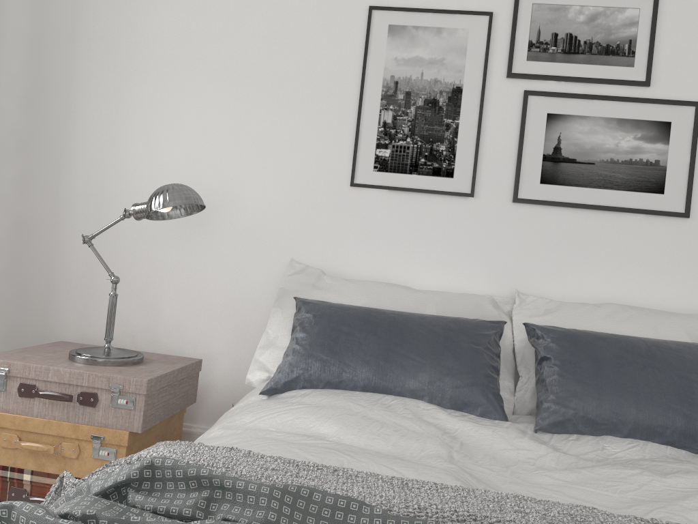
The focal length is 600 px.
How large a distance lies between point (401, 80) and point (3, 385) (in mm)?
1984

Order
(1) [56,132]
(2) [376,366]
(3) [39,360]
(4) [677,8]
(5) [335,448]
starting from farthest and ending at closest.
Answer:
(1) [56,132], (4) [677,8], (3) [39,360], (2) [376,366], (5) [335,448]

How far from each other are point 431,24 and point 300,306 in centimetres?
139

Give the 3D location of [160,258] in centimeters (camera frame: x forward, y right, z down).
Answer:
(281, -88, -1)

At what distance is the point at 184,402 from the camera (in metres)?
2.43

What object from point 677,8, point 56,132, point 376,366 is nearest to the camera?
point 376,366

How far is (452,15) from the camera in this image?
2.66 m

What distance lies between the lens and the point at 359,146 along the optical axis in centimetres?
270

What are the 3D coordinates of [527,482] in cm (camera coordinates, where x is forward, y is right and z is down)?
(156, 46, 57)

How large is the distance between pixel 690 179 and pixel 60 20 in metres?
2.95

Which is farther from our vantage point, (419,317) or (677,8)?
(677,8)

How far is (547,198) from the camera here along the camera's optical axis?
2.59m

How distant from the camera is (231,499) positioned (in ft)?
3.36

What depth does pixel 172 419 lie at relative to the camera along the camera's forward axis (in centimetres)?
243

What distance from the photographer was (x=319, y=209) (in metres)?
2.72

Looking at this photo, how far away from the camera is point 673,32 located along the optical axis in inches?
100

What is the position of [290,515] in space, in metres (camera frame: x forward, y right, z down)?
(1.00, -0.10, 0.42)

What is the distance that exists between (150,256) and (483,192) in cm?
155

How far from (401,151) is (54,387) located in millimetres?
1662

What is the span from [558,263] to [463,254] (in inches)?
15.9

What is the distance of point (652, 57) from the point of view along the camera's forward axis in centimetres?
254

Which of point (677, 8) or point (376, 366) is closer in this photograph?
point (376, 366)
